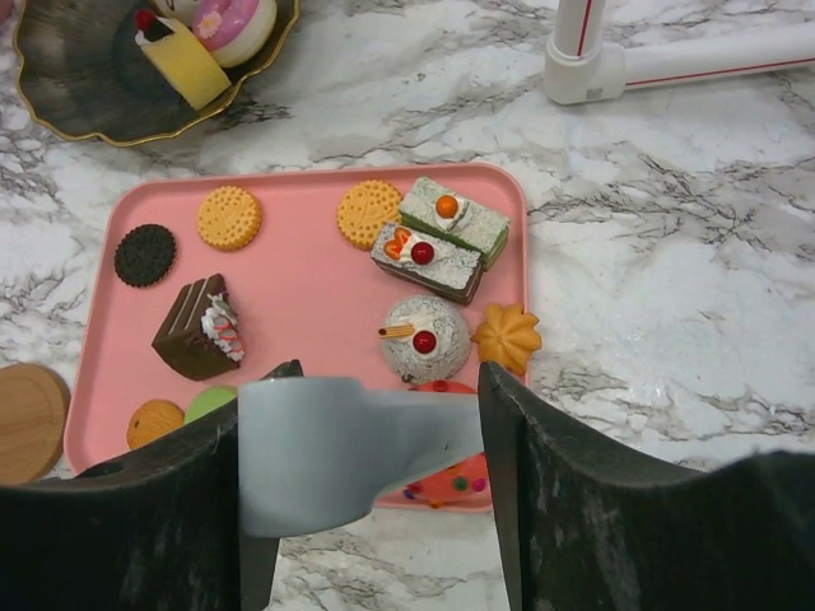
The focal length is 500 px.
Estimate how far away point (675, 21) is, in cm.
35.3
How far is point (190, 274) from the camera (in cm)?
36.1
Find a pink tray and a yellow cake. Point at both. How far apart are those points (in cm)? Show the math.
Pink tray: at (306, 287), depth ≈ 34.4 cm
Yellow cake: at (185, 57), depth ≈ 35.0 cm
Gap in the image plane ≈ 18.5 cm
Depth gap = 35.0 - 34.4 = 0.6 cm
Total distance = sqrt(gap in the image plane^2 + depth gap^2) = sqrt(18.5^2 + 0.6^2) = 18.5 cm
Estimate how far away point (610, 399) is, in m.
0.296
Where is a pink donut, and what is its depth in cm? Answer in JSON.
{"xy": [232, 19], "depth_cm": 36.0}
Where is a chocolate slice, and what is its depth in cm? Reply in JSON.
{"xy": [198, 329], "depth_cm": 30.1}
